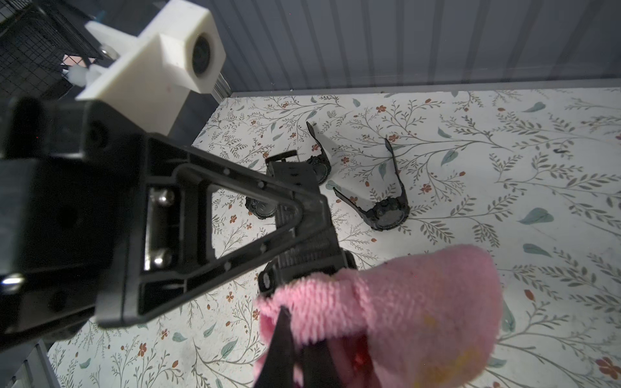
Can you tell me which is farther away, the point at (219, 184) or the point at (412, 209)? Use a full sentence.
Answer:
Given the point at (219, 184) and the point at (412, 209), the farther one from the lens is the point at (412, 209).
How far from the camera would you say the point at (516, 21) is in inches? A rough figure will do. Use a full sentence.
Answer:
The range from the camera to the point at (516, 21) is 13 inches.
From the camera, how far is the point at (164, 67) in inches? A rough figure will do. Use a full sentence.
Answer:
The camera is separated from the point at (164, 67) by 4 inches.
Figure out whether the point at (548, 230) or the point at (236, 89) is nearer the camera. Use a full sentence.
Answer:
Depth-wise, of the point at (236, 89) and the point at (548, 230), the nearer is the point at (548, 230).
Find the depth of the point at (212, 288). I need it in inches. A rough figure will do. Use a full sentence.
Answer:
The camera sees the point at (212, 288) at a depth of 3 inches.
